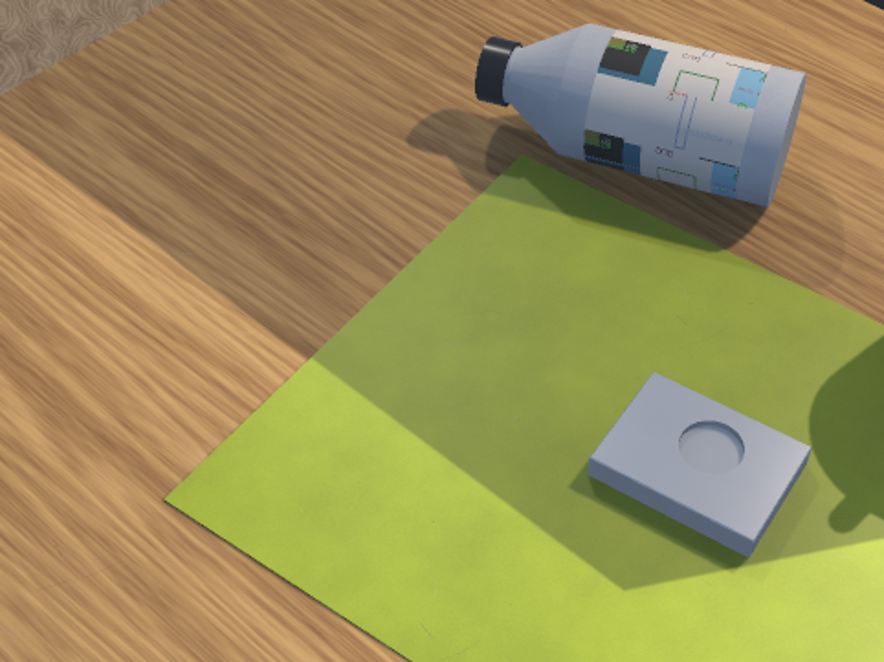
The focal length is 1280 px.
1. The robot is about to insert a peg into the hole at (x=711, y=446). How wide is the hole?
26 millimeters
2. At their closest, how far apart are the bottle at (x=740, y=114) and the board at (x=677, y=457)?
105 millimeters
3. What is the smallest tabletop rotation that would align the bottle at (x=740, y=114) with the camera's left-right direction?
22 degrees
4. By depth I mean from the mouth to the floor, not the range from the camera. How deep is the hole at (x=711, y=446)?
3 millimeters
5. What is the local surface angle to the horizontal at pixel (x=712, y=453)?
0 degrees
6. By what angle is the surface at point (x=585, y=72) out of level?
34 degrees
